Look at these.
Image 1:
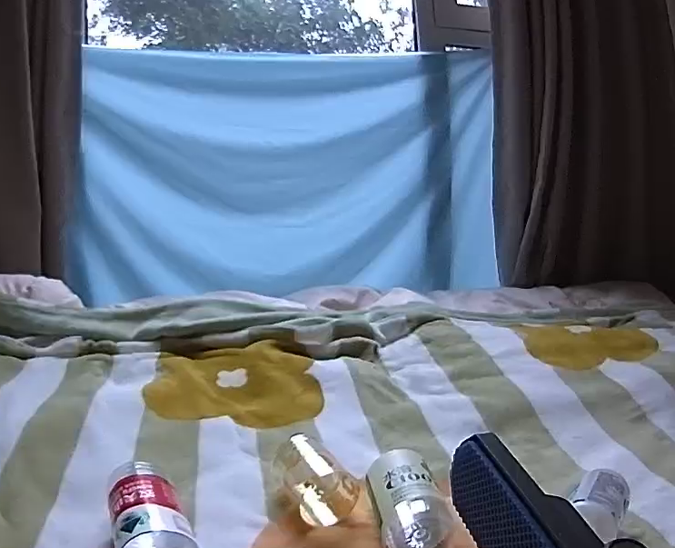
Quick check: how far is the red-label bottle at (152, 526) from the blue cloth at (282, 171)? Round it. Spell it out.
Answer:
one hundred five centimetres
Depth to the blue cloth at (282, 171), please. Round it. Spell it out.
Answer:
one hundred thirty-three centimetres
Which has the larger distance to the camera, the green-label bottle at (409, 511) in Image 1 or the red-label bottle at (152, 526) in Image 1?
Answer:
the green-label bottle
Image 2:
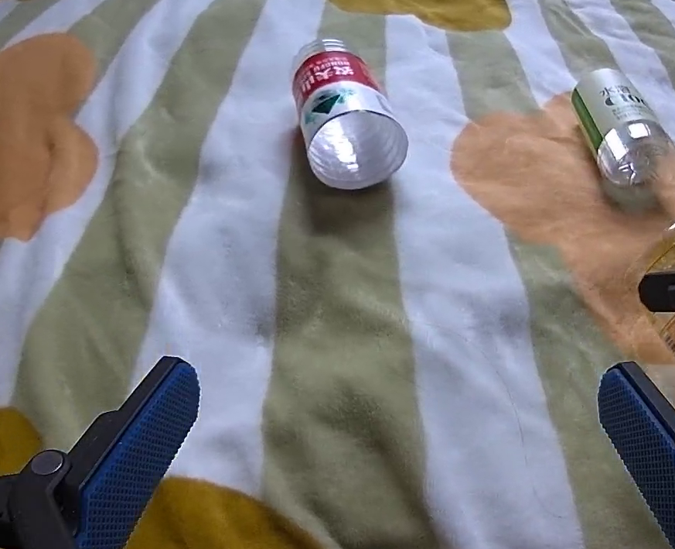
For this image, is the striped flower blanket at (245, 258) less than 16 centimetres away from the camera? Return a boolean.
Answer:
false
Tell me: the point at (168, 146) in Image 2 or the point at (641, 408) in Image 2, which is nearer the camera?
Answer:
the point at (641, 408) in Image 2
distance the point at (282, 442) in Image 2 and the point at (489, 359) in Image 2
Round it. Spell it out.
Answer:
eleven centimetres
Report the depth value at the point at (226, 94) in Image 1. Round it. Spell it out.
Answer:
one hundred twenty-seven centimetres
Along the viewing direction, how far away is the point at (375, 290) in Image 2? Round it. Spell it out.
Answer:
twenty-five centimetres
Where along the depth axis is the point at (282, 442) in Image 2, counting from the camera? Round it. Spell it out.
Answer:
twenty centimetres
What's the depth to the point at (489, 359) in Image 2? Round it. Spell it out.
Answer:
twenty-three centimetres
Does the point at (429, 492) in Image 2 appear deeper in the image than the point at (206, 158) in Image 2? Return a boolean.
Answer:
false
